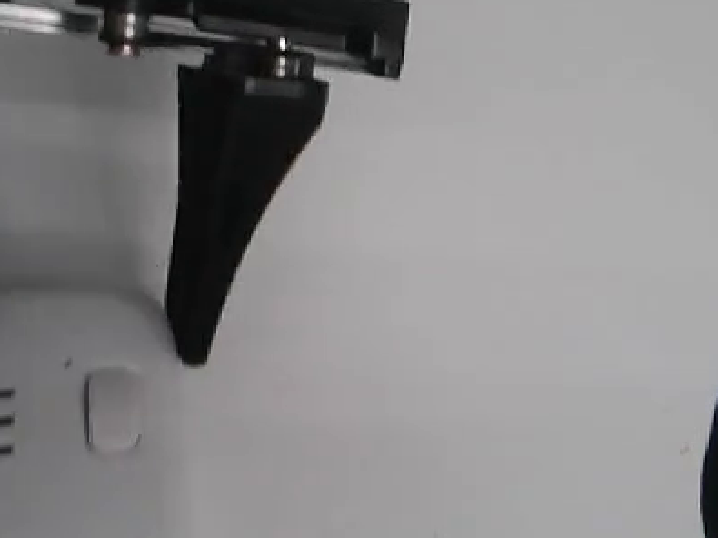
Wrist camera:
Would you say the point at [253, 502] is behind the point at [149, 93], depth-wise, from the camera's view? no
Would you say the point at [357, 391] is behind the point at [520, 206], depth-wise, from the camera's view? no
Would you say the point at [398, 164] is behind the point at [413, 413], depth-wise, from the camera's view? yes
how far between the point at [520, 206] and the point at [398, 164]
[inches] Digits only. 1.7
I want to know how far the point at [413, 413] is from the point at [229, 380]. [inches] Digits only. 2.1
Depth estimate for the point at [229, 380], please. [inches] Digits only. 9.7
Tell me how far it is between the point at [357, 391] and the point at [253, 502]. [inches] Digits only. 1.7
